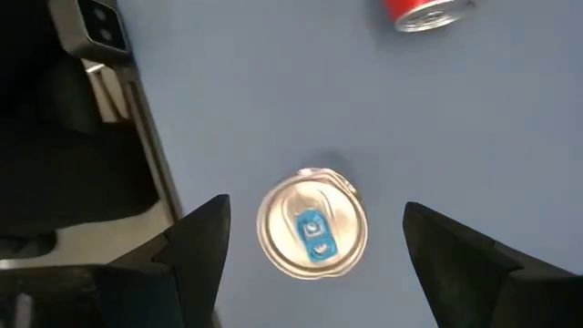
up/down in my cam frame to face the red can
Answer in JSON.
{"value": "up"}
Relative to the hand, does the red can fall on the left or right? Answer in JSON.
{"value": "right"}
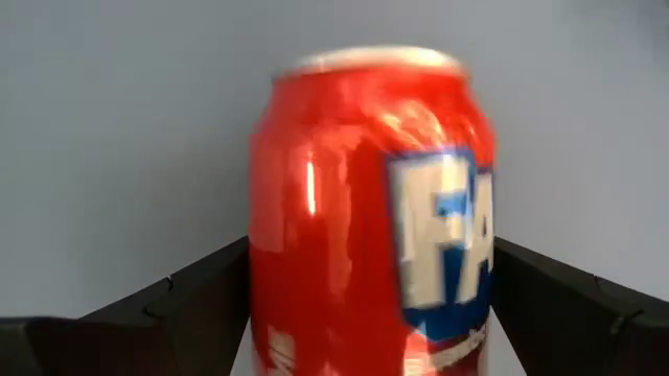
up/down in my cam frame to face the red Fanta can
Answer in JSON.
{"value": "up"}
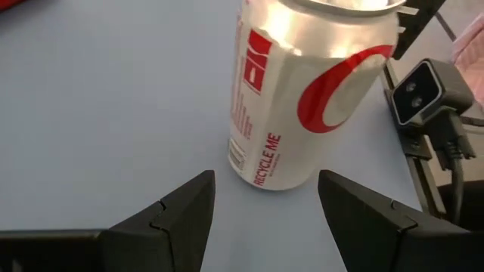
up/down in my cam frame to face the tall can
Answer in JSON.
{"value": "up"}
